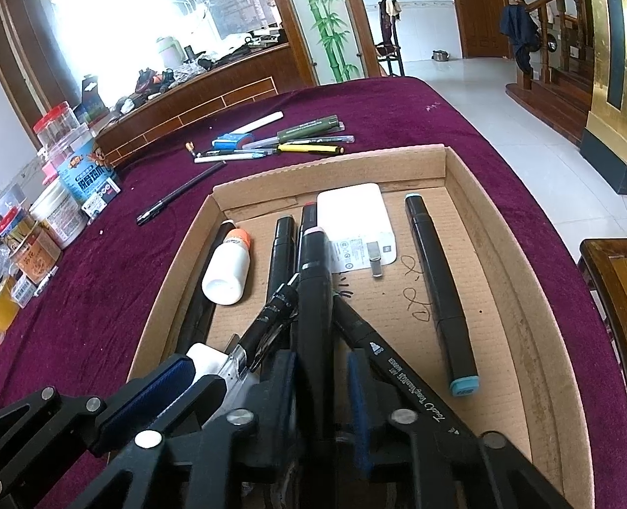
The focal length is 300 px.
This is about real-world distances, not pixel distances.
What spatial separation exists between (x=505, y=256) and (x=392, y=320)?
0.235 ft

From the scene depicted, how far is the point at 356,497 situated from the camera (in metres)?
0.097

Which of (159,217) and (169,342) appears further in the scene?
(159,217)

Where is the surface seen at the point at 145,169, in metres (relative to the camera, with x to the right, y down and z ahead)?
(-0.327, -0.173, 0.512)

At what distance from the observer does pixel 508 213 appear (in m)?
0.188

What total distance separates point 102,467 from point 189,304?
0.465ft

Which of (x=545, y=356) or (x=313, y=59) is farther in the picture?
(x=313, y=59)

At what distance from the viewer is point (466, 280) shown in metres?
0.163

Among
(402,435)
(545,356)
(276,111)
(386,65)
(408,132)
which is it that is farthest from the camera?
(386,65)

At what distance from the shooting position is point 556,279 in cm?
14.0

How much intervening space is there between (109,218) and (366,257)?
43.4 cm

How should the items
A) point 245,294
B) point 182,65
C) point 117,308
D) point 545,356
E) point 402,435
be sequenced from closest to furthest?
point 402,435 < point 545,356 < point 245,294 < point 117,308 < point 182,65

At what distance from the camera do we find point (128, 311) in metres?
0.234

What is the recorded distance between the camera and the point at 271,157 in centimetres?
35.9

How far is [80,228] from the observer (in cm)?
42.6

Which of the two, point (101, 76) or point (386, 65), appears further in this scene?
point (386, 65)

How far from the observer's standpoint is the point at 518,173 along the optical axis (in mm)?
1359

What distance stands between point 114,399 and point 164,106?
1266 mm

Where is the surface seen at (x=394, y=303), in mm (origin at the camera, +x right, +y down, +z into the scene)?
(45, 27, 164)

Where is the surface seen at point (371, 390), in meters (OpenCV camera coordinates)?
(0.018, 0.042, 0.087)

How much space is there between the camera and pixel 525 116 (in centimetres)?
184.9

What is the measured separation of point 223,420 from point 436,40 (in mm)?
4926

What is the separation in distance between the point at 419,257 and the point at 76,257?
18.32 inches
